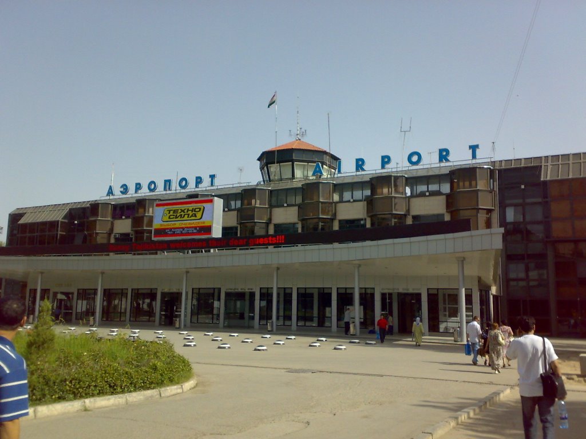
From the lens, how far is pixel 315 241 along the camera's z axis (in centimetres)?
3584

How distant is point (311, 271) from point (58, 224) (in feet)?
113

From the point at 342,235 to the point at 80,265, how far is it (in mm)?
24473

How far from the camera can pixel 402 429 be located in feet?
27.7

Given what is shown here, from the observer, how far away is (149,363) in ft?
39.5

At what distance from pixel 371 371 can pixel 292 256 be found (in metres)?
19.4

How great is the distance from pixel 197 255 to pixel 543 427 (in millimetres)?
34964

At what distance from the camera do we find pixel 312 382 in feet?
45.7

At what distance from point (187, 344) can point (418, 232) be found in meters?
15.3

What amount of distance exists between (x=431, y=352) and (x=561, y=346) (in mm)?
14890

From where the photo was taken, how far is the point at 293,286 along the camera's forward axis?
4366cm

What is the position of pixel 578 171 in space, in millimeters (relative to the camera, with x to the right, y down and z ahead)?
(26273, -4401, 47719)

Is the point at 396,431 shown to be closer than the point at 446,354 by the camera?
Yes

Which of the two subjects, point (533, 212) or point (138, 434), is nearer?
point (138, 434)

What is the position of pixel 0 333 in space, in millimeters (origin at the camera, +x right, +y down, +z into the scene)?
(-2478, 967, 4387)

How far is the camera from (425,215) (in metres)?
43.9

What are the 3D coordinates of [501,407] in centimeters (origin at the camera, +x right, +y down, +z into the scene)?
(443, 399, 1100)

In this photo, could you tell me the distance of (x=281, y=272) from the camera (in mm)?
43250

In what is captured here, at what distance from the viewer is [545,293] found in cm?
4853

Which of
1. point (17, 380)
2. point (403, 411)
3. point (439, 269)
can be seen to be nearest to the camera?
point (17, 380)

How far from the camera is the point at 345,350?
24891mm

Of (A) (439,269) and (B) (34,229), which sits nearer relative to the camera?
(A) (439,269)

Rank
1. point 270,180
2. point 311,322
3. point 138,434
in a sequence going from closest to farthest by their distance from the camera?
point 138,434
point 311,322
point 270,180
